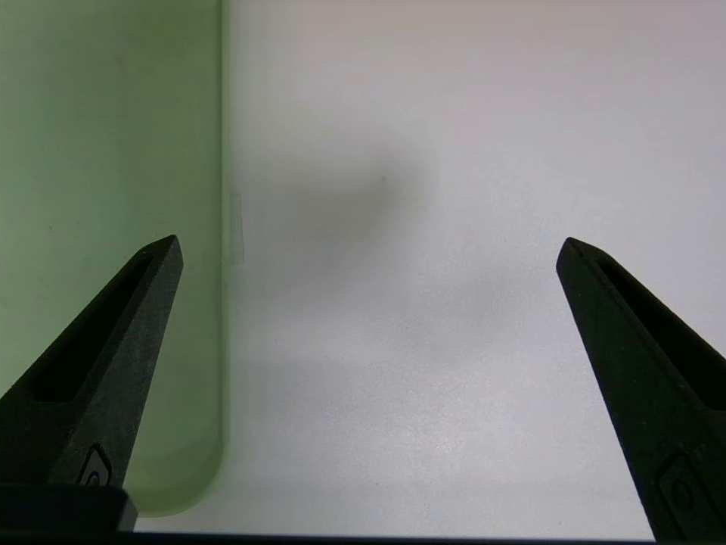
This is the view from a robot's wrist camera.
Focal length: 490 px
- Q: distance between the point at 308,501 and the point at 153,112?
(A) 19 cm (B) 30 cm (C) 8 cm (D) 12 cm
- A
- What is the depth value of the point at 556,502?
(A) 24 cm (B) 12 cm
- A
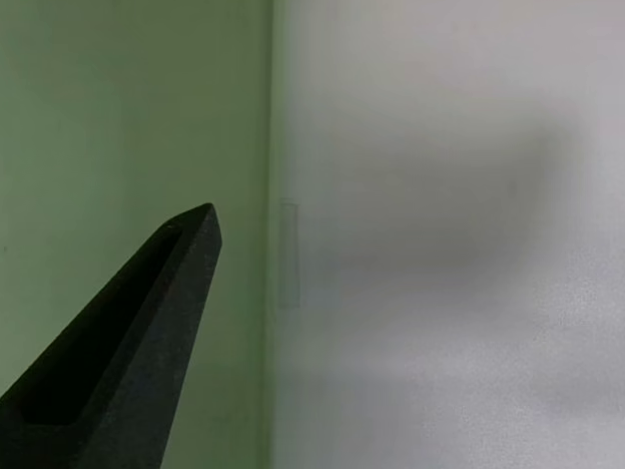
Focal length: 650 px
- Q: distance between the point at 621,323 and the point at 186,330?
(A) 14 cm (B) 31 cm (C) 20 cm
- A
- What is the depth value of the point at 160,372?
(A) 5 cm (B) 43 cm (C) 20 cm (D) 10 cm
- D
